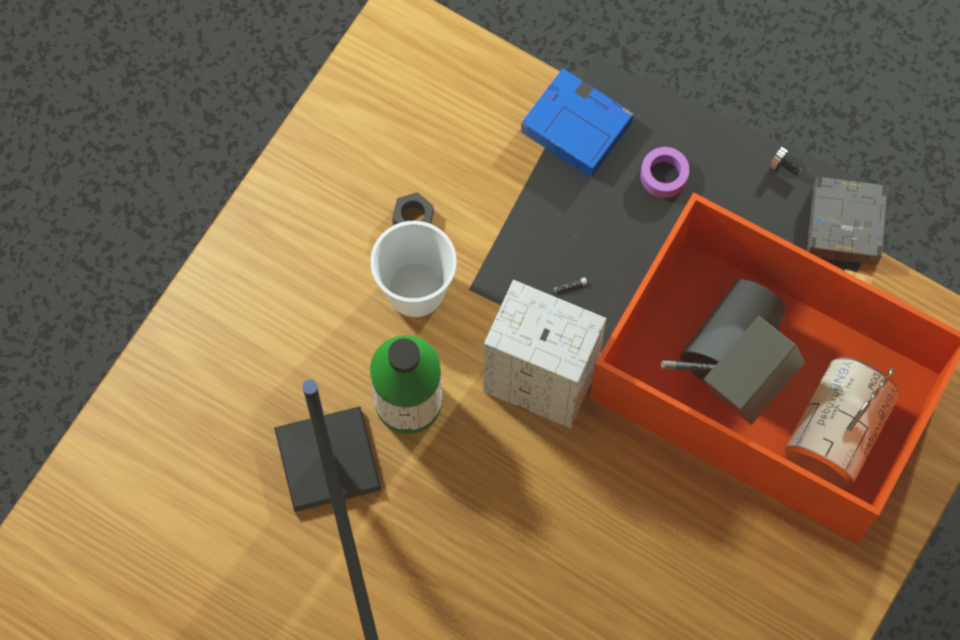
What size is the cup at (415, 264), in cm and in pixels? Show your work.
Real size ~ 8.9 cm
Endpoints: (391, 228), (440, 302)
Size in the image = sqrt((440 - 391)**2 + (302 - 228)**2) = 89 px
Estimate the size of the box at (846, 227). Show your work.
Real size ~ 8.4 cm
Endpoints: (842, 260), (852, 181)
Size in the image = sqrt((852 - 842)**2 + (260 - 181)**2) = 80 px
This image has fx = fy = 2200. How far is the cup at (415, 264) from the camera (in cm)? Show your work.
Distance = focal length * real size / size in the image = 2200 * 8.9 / 89 = 220.0 cm
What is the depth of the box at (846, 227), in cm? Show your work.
Distance = focal length * real size / size in the image = 2200 * 8.4 / 80 = 231.0 cm
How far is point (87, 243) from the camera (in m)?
3.04
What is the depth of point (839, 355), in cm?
222.1
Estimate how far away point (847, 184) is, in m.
2.25
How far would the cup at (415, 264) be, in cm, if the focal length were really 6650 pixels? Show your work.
Distance = focal length * real size / size in the image = 6650 * 8.9 / 89 = 665.0 cm
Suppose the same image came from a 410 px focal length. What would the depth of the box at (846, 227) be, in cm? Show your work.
Distance = focal length * real size / size in the image = 410 * 8.4 / 80 = 43.0 cm
